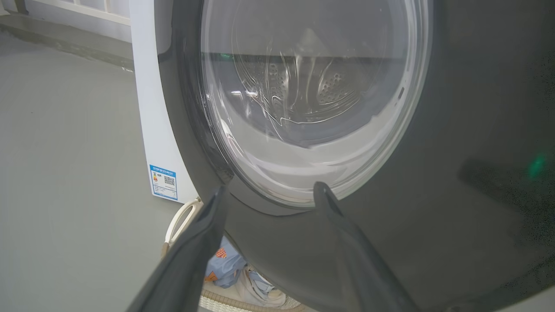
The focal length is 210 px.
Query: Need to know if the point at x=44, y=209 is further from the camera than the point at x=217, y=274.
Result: yes
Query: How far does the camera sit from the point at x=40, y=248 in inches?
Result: 16.6 inches
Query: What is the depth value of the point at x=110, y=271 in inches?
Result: 16.9 inches
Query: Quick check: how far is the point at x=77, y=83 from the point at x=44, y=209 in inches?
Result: 27.7 inches
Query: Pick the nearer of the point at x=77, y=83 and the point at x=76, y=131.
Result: the point at x=76, y=131
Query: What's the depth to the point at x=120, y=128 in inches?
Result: 30.5 inches
